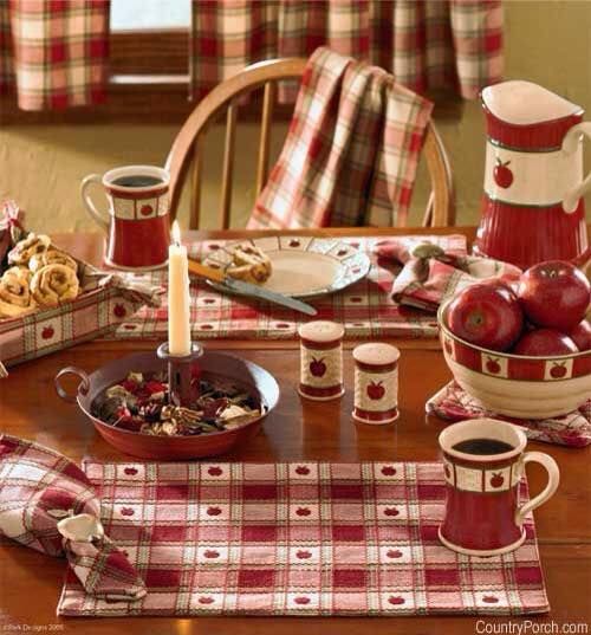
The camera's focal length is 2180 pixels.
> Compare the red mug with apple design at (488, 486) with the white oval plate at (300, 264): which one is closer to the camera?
That would be the red mug with apple design.
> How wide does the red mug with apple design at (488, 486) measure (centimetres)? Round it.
About 10 centimetres across.
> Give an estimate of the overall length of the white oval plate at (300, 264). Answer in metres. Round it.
0.20 metres, roughly.
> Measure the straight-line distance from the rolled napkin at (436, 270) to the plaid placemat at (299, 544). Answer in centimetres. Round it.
The distance is about 62 centimetres.
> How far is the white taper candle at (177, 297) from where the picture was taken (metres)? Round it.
It's about 2.22 metres away.
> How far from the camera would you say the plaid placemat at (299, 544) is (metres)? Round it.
I'd say 2.09 metres.
